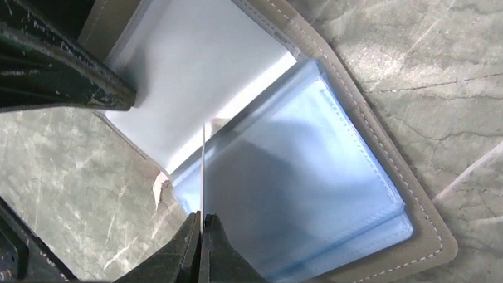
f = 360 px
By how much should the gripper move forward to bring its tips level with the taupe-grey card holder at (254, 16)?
about 48 millimeters
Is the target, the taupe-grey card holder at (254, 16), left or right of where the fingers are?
right
